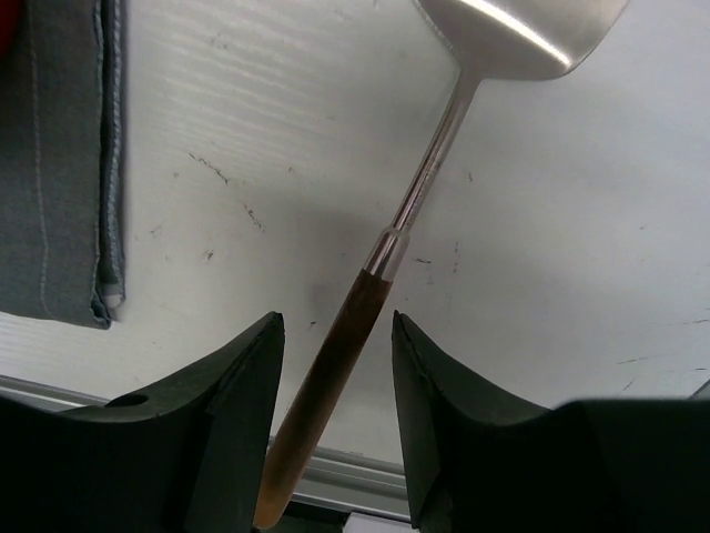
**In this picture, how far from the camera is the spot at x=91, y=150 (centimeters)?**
Roughly 13.8 cm.

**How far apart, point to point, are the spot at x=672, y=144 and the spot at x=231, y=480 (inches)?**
Roughly 6.3 in.

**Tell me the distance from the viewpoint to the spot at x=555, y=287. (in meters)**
Roughly 0.169 m.

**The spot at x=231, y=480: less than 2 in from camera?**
No.

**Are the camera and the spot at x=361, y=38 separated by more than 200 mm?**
No.

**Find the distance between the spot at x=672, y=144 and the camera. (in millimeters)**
Roughly 137 mm.

